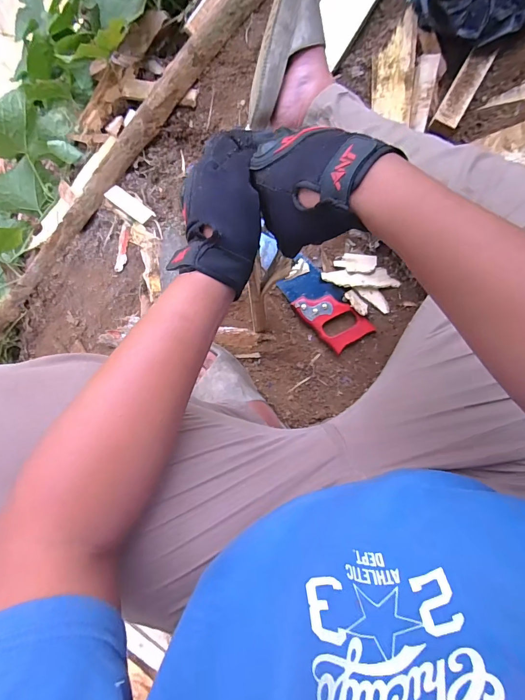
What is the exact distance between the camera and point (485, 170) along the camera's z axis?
0.50m

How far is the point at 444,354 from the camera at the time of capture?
0.42m

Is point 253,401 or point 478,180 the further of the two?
point 253,401

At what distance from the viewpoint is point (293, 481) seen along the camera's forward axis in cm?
38.0

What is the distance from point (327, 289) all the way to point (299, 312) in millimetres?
68

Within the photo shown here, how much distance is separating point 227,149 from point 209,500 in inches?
12.87

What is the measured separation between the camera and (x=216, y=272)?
309mm

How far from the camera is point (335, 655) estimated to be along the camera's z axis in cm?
19.9

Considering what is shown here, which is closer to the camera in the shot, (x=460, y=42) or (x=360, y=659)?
(x=360, y=659)

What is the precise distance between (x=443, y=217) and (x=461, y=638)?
24.5 centimetres

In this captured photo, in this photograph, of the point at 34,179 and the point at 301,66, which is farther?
the point at 34,179

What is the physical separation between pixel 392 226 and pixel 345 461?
24.0 cm

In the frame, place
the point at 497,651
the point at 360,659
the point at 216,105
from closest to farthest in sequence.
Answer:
1. the point at 497,651
2. the point at 360,659
3. the point at 216,105

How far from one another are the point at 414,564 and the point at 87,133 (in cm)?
106.1

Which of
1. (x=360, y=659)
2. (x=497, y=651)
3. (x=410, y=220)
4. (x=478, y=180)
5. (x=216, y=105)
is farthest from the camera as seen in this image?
(x=216, y=105)

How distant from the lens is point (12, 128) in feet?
3.03

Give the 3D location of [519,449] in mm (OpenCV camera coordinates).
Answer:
(260, 101, 377)

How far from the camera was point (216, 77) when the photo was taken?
30.52 inches

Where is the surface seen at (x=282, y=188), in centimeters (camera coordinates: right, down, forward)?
(1.5, -12.5, 28.7)

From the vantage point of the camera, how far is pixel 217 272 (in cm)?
30.9

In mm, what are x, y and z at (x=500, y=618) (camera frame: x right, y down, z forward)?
(124, 139, 194)

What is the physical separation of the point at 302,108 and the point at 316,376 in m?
0.47

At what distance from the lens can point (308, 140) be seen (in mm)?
285
